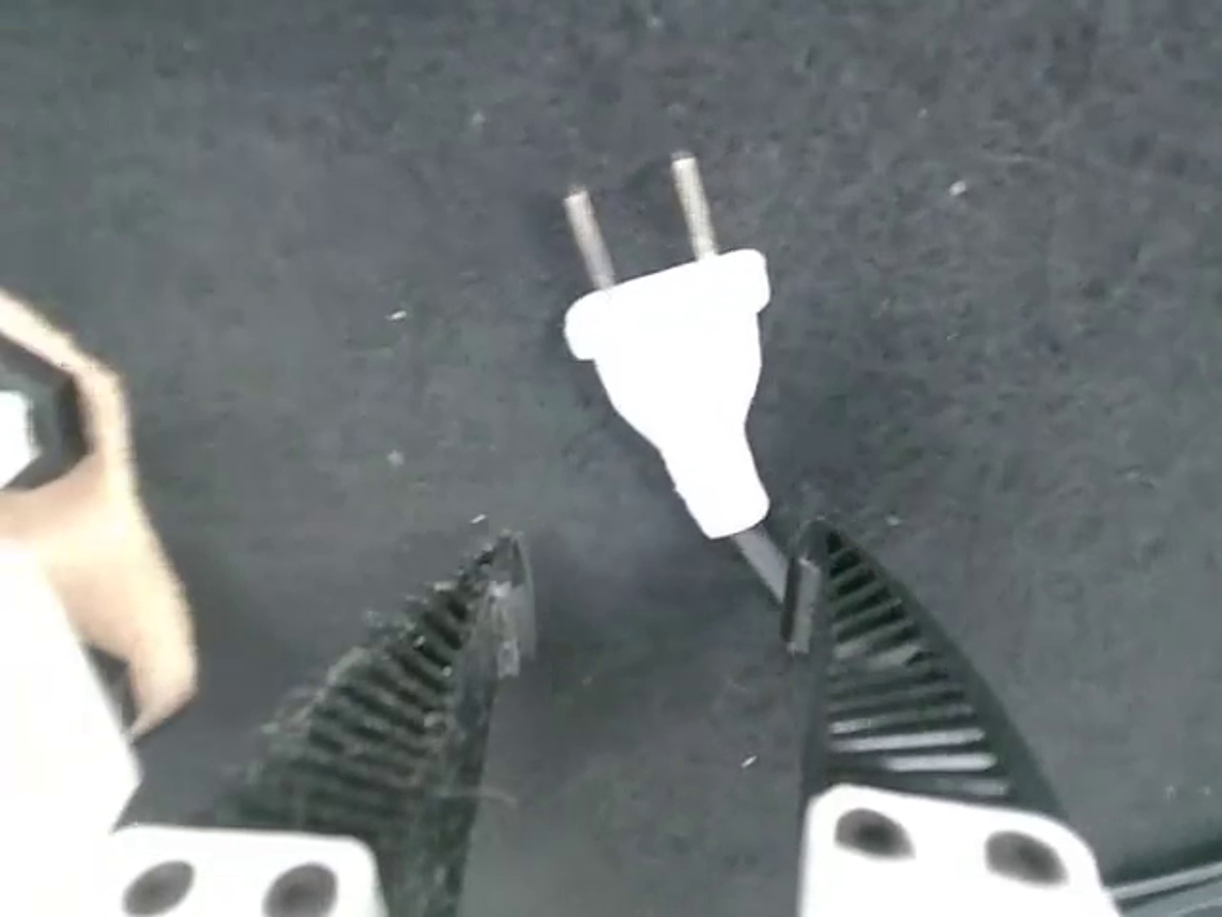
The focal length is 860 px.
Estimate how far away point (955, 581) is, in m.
0.137
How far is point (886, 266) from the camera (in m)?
0.113
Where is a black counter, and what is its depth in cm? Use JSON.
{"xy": [995, 174], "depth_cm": 10.8}
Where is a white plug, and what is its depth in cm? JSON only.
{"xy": [673, 375], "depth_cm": 11.4}
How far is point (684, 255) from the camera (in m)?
0.111
